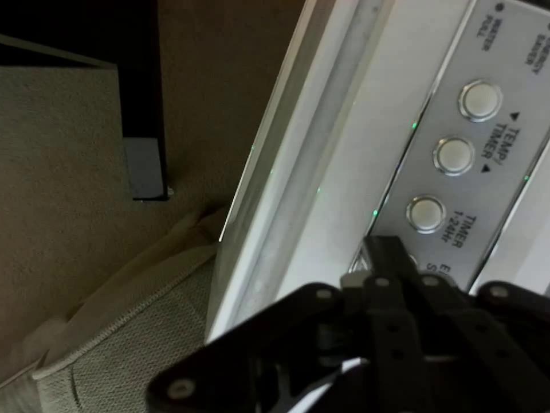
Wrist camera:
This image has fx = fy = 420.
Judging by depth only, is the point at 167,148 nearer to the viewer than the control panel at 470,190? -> no
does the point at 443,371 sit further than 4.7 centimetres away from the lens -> yes
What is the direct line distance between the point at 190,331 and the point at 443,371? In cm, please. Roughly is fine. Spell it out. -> thirty centimetres
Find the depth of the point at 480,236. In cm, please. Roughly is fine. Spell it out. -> sixteen centimetres
